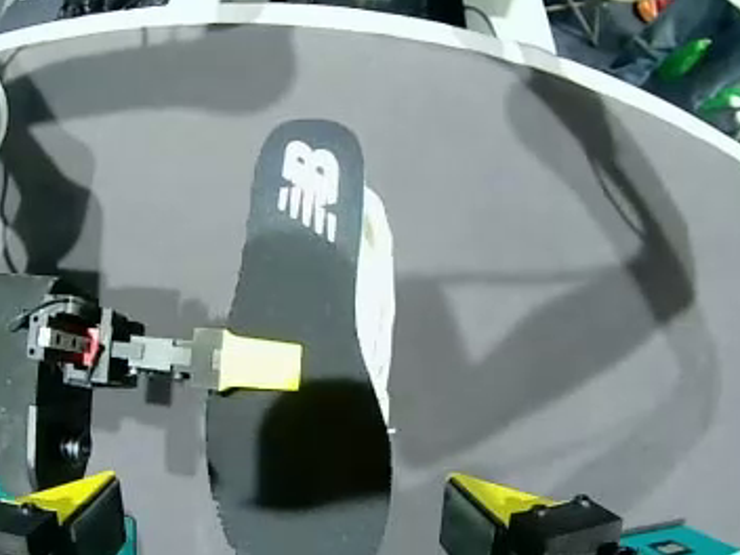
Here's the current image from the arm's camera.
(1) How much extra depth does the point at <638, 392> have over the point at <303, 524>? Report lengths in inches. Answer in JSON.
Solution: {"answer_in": 12.1}
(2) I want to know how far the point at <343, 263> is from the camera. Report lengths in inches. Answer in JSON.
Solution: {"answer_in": 8.7}
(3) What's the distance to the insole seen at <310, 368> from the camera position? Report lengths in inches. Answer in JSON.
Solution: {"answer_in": 8.1}
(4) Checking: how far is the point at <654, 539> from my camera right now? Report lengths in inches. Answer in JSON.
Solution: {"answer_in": 17.0}
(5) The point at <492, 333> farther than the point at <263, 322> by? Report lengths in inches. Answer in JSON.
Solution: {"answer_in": 10.4}
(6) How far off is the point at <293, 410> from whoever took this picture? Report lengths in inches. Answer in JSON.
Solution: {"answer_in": 7.8}
